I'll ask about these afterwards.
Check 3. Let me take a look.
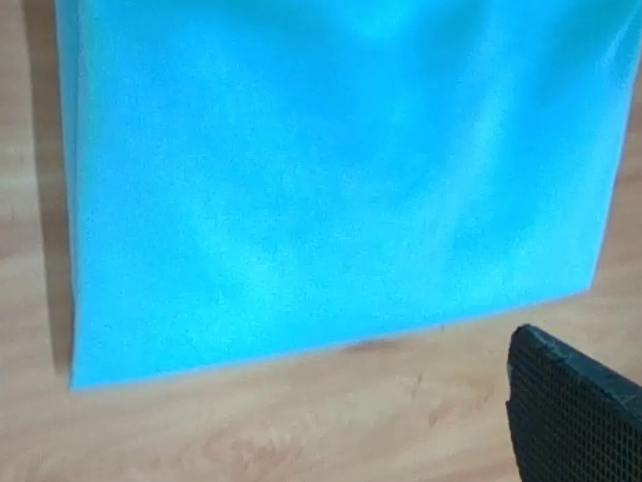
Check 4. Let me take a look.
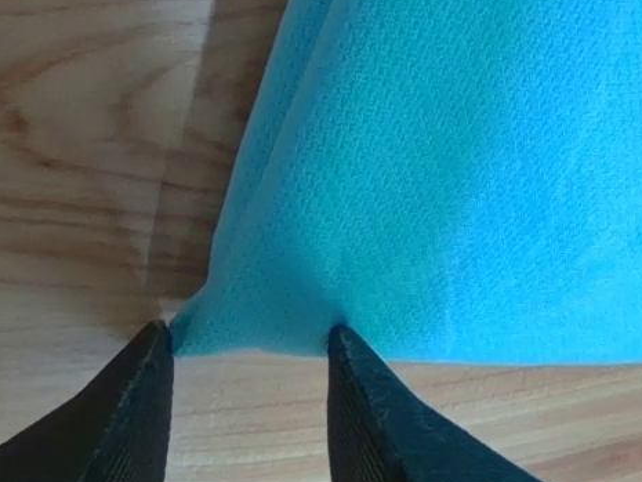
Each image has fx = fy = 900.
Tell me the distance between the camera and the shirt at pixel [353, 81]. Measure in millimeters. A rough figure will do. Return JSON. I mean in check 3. {"result_mm": 293}
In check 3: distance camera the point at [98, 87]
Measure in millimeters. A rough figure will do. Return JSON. {"result_mm": 248}
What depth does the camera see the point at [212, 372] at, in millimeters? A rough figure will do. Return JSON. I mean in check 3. {"result_mm": 327}
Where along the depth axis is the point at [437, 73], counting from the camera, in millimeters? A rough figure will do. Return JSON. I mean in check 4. {"result_mm": 134}
